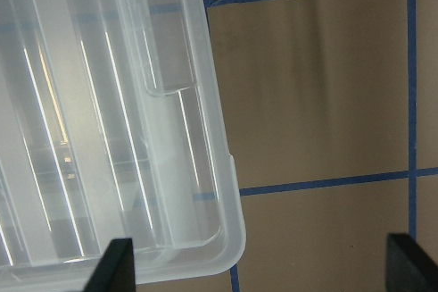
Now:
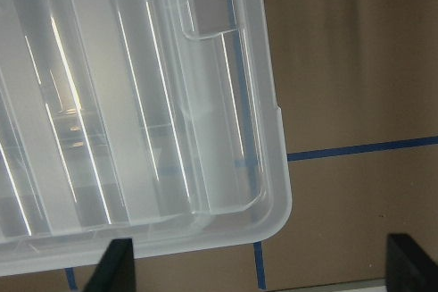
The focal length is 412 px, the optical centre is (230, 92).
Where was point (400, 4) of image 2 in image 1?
[362, 50]
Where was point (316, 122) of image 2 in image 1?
[286, 158]
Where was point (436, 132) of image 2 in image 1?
[400, 167]
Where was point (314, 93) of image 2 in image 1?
[284, 130]
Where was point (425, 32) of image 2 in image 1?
[386, 75]
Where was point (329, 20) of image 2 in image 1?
[296, 65]
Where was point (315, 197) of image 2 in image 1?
[287, 228]
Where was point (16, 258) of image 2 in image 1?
out of view
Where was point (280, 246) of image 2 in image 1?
[255, 274]
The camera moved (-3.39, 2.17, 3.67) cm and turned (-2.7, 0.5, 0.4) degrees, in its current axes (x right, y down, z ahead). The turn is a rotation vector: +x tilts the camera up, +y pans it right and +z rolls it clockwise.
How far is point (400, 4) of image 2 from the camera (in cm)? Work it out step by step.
Match in image 1: (362, 50)
Lens distortion: small
Corrected for the turn = (362, 50) rotated by (2.7, -0.5, -0.4) degrees = (358, 30)
Disparity in x = 358 - 400 = -42 px
Pixels from centre = 358 - 230 = 128 px
Depth = (focal length × move right - pixels from centre × move ahead) / disparity = (412 × (-3.39) - 128 × 3.67) / (-42) = (-1396.68 - 469.76) / (-42) = -1866.44 / (-42) = 44.4 cm
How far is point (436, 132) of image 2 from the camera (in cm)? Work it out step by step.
Match in image 1: (400, 167)
Lens distortion: small
Corrected for the turn = (400, 167) rotated by (2.7, -0.5, -0.4) degrees = (395, 146)
Disparity in x = 395 - 436 = -41 px
Pixels from centre = 395 - 230 = 165 px
Depth = (focal length × move right - pixels from centre × move ahead) / disparity = (412 × (-3.39) - 165 × 3.67) / (-41) = (-1396.68 - 605.55) / (-41) = -2002.23 / (-41) = 48.8 cm
